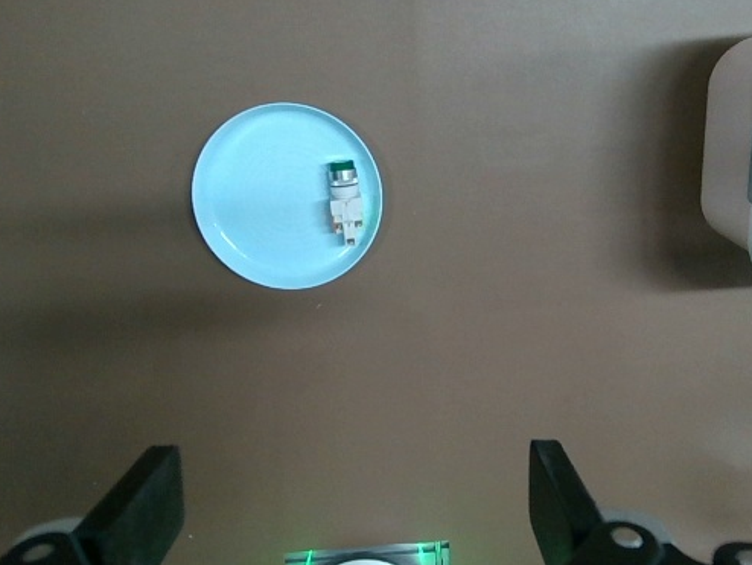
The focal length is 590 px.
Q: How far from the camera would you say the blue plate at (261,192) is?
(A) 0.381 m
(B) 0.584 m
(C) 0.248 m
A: (B) 0.584 m
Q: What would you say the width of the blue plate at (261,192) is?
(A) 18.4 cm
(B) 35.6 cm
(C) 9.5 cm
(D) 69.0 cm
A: (A) 18.4 cm
